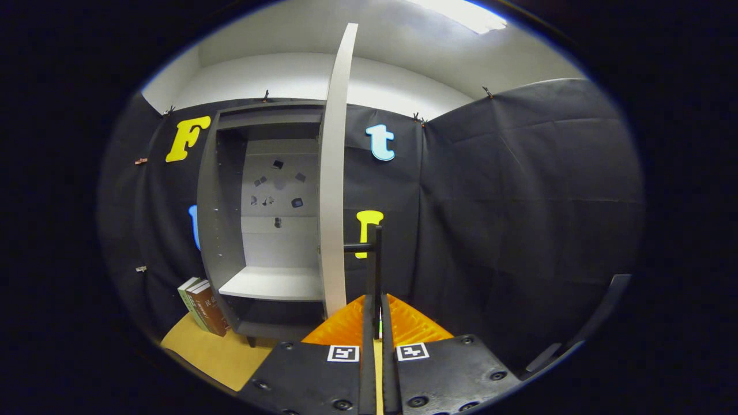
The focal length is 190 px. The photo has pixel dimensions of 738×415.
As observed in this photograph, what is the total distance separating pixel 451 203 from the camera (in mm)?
977

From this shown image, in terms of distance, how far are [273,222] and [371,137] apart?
76.9 cm

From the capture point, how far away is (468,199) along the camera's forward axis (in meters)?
0.867

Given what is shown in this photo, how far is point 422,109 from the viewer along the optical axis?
122.4cm

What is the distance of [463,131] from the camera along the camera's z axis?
852mm

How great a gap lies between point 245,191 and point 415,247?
3.420 ft

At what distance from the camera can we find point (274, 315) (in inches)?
21.95

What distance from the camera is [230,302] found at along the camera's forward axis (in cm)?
43.3

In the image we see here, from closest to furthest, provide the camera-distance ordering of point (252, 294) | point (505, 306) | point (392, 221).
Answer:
point (252, 294), point (505, 306), point (392, 221)

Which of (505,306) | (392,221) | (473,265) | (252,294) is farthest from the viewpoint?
(392,221)

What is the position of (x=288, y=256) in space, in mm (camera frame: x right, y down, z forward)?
(-345, 194, 697)

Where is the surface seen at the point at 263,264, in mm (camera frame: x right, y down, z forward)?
(-457, 234, 664)

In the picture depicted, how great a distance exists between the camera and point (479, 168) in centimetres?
78.7

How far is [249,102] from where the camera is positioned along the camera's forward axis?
646 millimetres

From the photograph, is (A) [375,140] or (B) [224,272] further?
(A) [375,140]

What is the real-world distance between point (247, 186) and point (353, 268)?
2.523 feet

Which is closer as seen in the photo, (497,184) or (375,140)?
(497,184)

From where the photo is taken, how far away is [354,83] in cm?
103.4

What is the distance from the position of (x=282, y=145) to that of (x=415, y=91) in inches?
48.36

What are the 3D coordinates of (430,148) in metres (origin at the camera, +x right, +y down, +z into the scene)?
(0.373, -0.503, 1.135)

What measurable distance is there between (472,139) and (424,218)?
0.624m

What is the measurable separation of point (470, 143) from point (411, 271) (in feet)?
3.205
